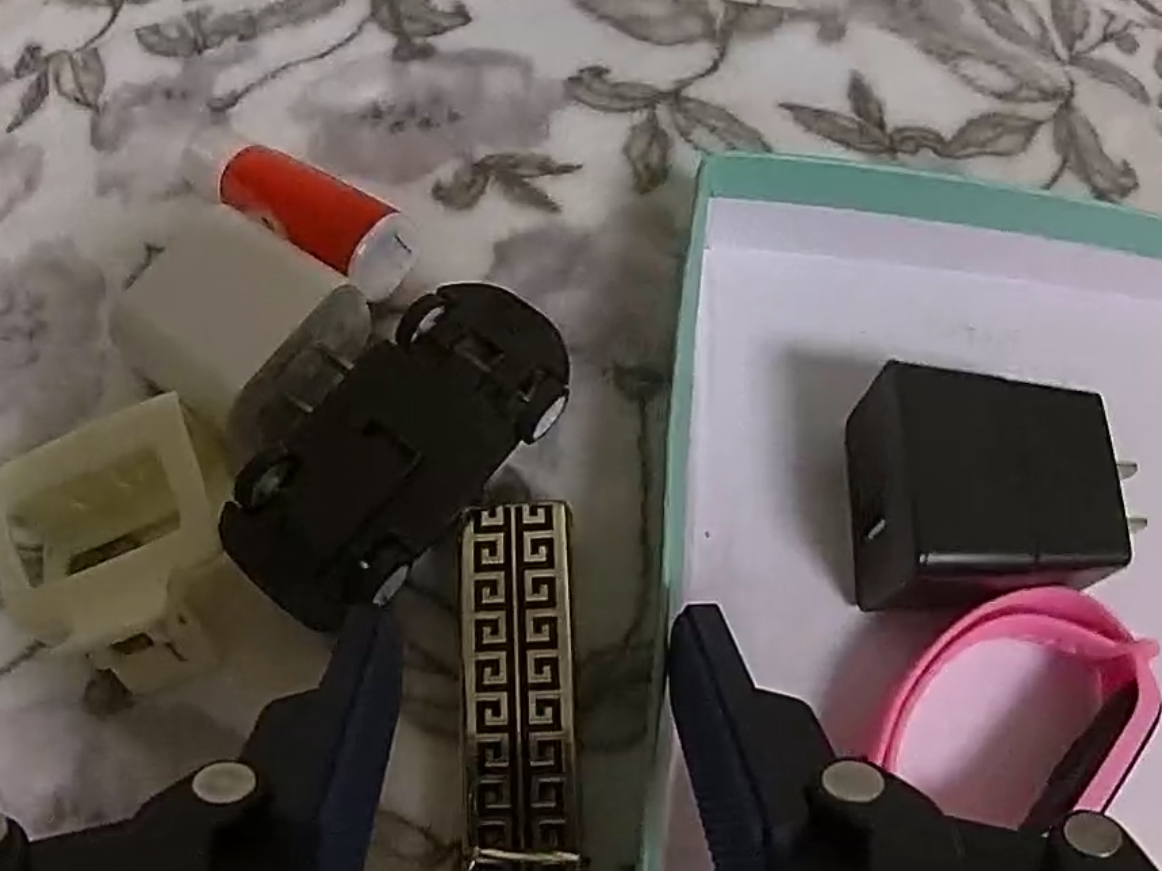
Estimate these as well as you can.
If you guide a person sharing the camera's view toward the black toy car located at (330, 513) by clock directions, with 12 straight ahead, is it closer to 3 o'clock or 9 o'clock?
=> 9 o'clock.
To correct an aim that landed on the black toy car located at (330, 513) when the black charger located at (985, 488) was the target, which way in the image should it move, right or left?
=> Right.
